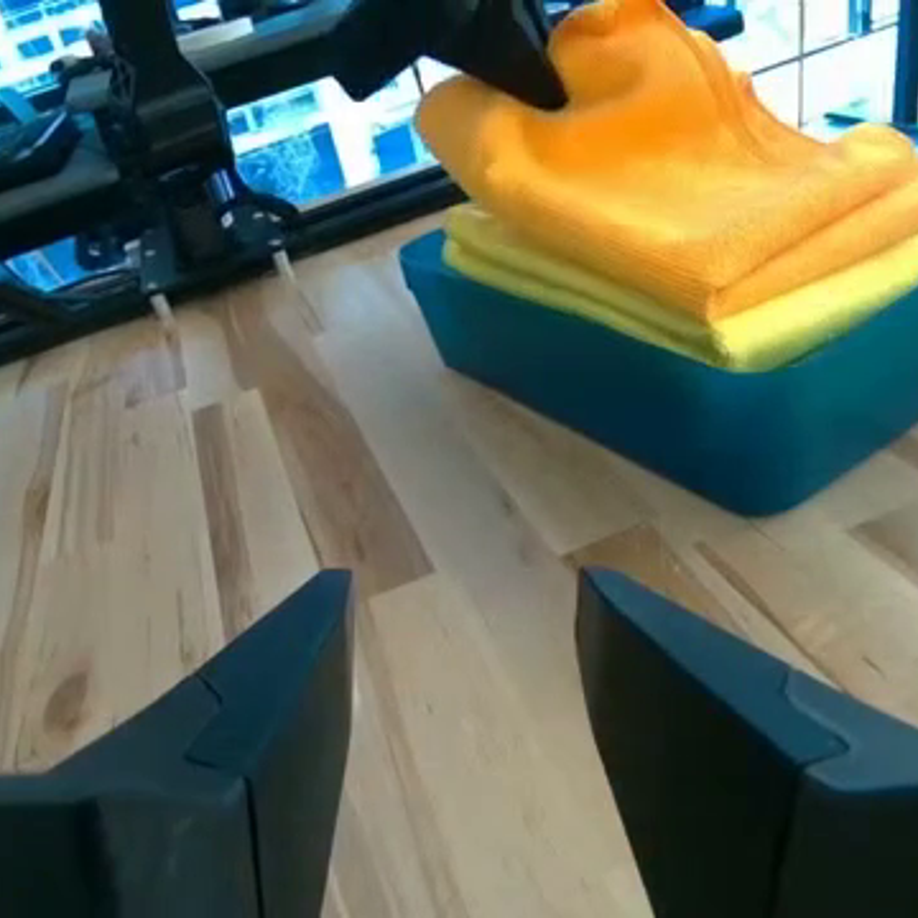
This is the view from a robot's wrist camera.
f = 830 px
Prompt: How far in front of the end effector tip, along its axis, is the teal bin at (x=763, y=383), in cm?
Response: About 16.4 cm

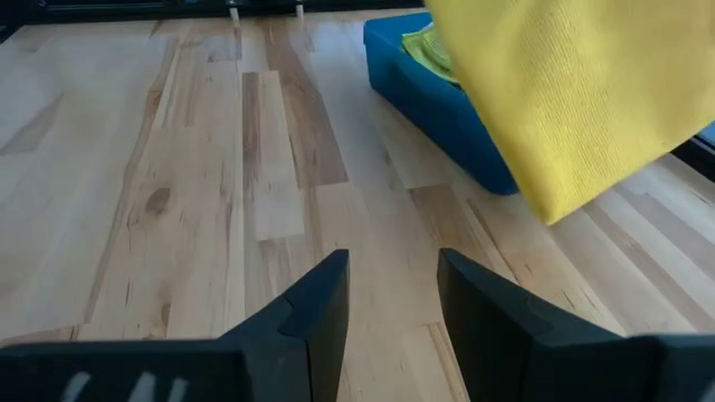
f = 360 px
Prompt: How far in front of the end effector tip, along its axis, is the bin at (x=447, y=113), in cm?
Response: About 22.4 cm

